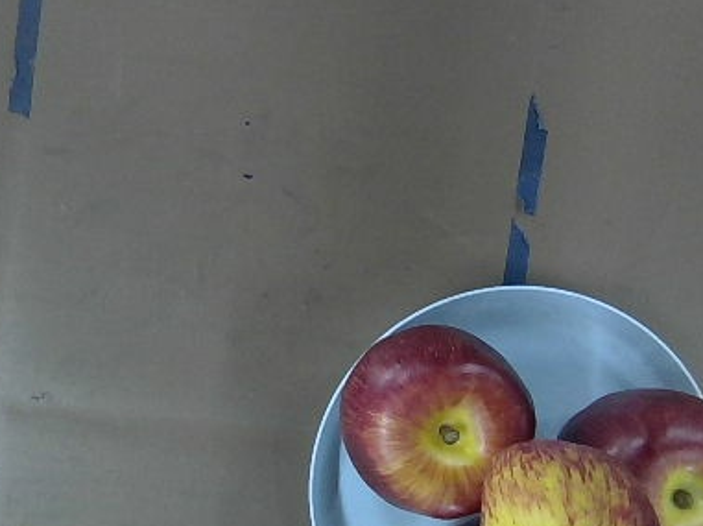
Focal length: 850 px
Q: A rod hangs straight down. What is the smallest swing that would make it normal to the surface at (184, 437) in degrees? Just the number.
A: 0
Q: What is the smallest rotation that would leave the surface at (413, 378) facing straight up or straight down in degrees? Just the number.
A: 31
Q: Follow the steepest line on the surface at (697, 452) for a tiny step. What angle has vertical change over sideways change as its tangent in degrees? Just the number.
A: 6
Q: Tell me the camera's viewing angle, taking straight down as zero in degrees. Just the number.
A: 3
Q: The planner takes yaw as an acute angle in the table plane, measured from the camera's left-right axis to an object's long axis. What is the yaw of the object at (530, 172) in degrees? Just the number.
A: 83
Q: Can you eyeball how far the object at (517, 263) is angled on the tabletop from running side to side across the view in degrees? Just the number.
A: 82
